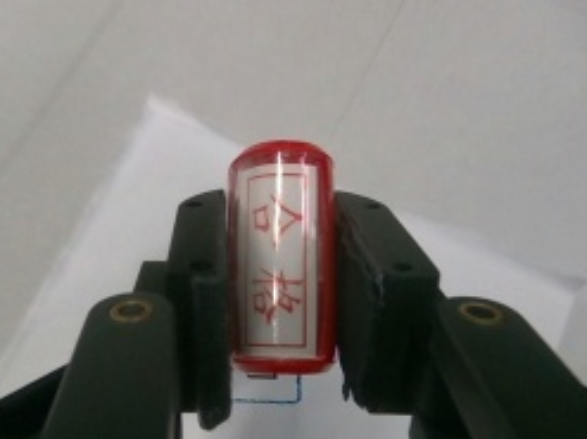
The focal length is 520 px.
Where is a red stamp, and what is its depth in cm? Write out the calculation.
Pixel: (281, 257)
Endpoints: (281, 141), (281, 373)
Span in the image = 373 - 141 = 232 px
True span: about 4.8 cm
Distance = focal length * true span / span in the image = 520 * 4.8 / 232 = 10.8 cm
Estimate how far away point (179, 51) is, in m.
0.182
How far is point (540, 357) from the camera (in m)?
0.070
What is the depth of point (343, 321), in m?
0.101
